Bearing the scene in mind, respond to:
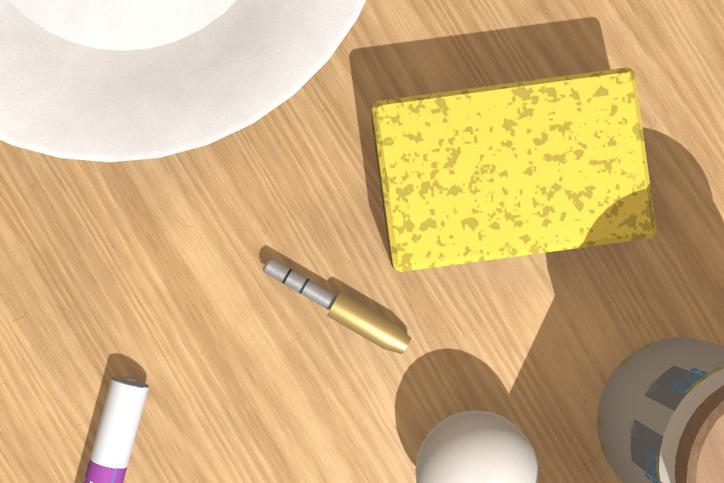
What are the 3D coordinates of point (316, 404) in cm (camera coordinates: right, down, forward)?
(-1.8, 6.3, 39.3)

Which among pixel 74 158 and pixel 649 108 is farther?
pixel 649 108

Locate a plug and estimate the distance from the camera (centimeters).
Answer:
(344, 309), 38.2 centimeters

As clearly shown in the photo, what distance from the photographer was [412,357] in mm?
393

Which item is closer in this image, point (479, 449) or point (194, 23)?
point (479, 449)

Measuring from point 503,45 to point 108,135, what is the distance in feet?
0.505

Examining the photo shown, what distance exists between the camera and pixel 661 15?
39.4cm

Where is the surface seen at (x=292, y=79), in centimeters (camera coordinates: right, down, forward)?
(-2.5, -5.9, 37.0)

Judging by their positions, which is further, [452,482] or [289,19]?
[289,19]

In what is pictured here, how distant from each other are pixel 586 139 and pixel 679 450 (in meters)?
0.118

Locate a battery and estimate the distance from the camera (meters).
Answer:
[117, 431], 0.379 meters

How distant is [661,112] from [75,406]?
0.832 feet

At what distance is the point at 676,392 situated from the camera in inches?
12.39

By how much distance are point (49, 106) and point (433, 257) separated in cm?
15.3

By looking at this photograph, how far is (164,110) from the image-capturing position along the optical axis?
37.8 cm

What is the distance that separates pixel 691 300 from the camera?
1.289ft

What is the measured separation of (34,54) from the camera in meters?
0.386

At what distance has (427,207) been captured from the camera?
0.362m

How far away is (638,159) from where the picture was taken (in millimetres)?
362
